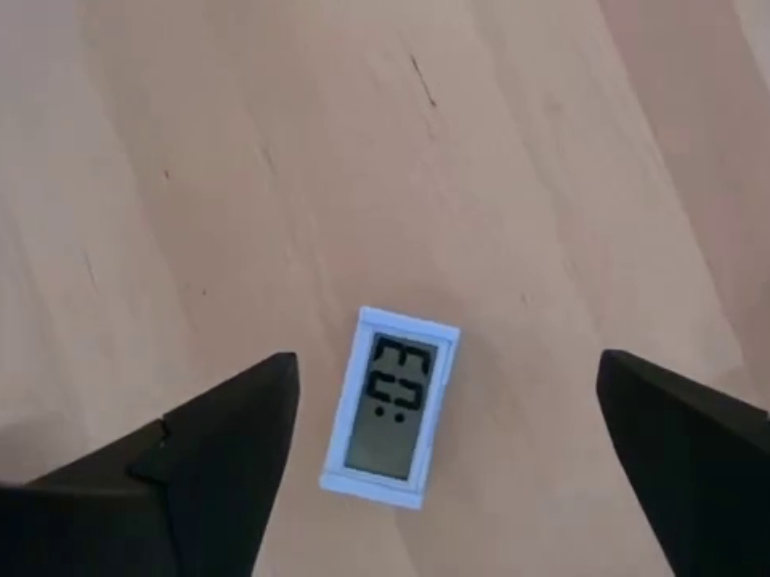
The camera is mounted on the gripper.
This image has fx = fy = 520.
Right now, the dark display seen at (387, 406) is 0.073 m from the gripper tips.
